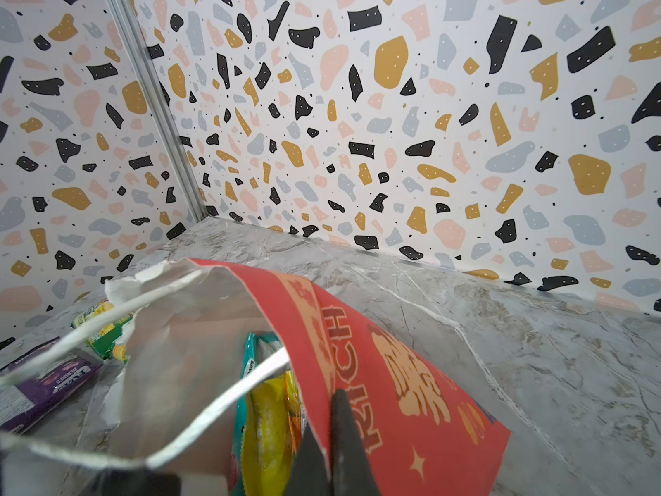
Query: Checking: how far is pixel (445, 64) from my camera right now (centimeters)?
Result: Roughly 40.3 cm.
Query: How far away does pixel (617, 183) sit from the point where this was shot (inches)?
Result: It's 14.9 in away.
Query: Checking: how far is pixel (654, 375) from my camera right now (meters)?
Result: It's roughly 0.344 m from the lens.
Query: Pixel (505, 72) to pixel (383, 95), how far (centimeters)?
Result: Best guess: 17.3 cm.
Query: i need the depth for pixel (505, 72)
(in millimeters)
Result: I'd say 378 mm.
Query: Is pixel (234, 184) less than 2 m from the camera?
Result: yes
